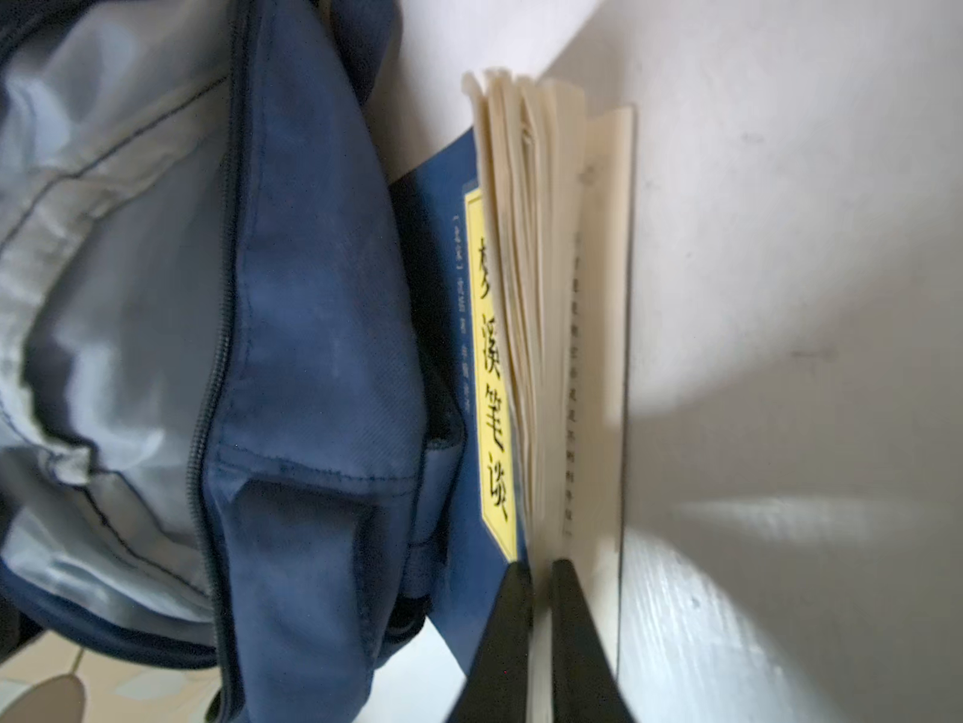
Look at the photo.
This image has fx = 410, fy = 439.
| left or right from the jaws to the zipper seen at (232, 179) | left |
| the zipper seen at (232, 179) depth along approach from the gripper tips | 2.6 in |
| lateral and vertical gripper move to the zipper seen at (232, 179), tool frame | 3.5 in left; 3.1 in up |
